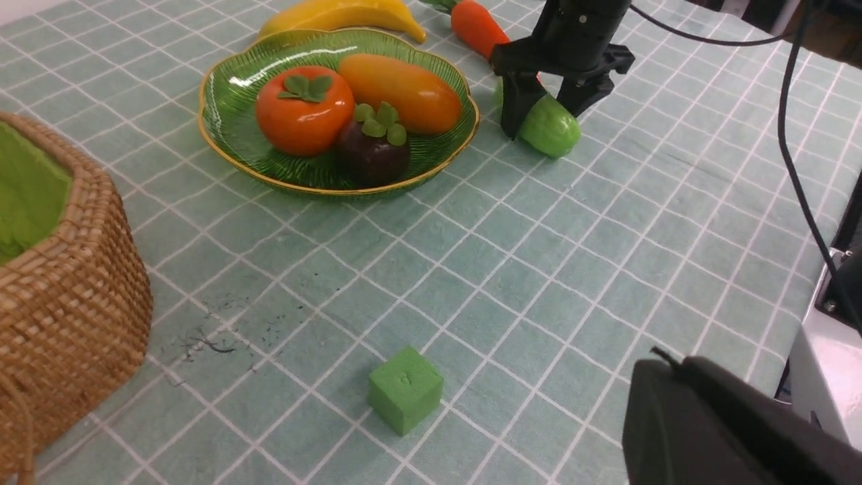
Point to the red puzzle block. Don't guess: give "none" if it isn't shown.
none
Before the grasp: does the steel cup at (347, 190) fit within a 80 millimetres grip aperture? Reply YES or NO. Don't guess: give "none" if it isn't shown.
none
